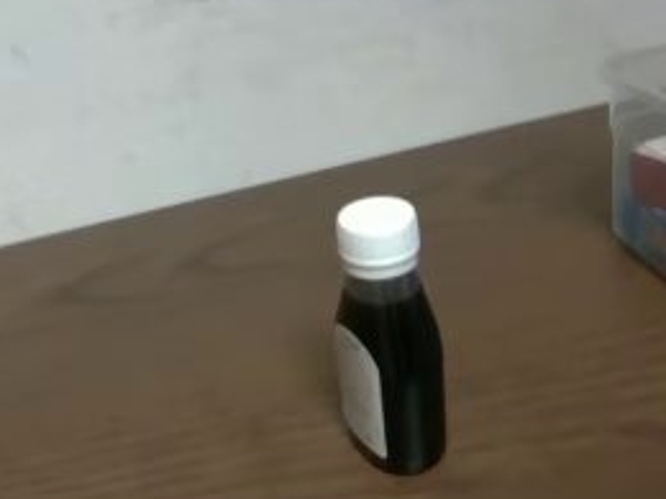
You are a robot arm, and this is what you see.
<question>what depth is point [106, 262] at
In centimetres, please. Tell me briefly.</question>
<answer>About 54.8 centimetres.</answer>
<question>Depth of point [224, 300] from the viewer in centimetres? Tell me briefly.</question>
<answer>48.6 centimetres, roughly.</answer>
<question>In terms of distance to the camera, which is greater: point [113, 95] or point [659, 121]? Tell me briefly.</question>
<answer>point [113, 95]</answer>
